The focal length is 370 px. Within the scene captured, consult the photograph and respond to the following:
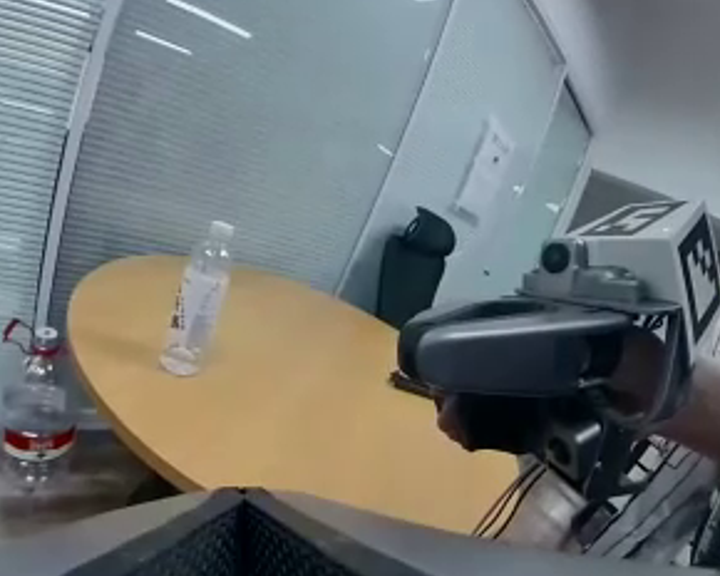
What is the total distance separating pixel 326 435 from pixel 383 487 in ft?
0.353

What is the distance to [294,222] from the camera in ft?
4.178

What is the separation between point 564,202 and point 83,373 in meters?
3.062

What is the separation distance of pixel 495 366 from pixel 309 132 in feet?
3.795

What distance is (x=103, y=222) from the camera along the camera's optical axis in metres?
0.849

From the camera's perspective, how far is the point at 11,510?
2.063ft

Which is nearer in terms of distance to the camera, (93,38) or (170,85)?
(93,38)

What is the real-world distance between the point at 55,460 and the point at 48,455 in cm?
4.7

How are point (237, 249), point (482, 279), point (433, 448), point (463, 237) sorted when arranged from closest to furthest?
point (433, 448), point (237, 249), point (463, 237), point (482, 279)

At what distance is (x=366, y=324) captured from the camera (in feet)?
3.697

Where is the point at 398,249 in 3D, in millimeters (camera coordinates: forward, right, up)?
(1486, 149, 147)

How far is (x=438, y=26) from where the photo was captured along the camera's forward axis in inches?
52.48

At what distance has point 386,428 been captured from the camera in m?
0.617

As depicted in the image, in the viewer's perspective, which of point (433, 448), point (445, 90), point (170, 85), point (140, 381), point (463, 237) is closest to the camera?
point (140, 381)

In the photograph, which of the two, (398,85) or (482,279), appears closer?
(398,85)

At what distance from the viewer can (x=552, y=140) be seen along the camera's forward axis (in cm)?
224.4

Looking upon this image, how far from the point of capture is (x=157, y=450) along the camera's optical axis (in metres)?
0.336

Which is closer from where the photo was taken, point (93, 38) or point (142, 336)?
point (142, 336)

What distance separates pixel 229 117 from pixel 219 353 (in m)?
0.729

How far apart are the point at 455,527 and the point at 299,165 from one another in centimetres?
107.1

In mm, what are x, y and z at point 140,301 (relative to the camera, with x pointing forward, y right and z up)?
(613, -404, -24)

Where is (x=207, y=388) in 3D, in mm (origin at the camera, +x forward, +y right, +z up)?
(484, -209, -144)

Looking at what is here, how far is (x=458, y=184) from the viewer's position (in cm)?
178.2
